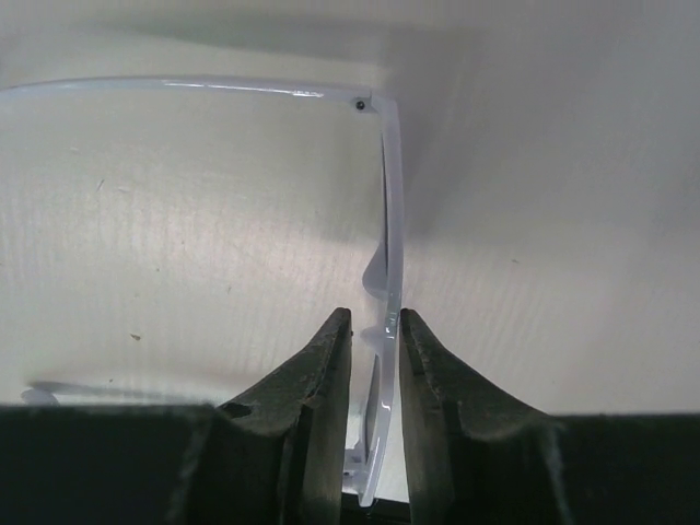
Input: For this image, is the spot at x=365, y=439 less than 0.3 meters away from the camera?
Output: Yes
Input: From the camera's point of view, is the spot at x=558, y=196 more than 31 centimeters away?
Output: No
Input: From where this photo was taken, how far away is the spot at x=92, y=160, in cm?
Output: Roughly 17 centimeters
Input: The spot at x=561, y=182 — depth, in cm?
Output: Roughly 16 centimeters
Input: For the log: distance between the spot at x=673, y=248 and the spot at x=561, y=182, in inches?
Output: Roughly 2 inches
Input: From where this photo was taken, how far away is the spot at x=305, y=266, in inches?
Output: Roughly 7 inches
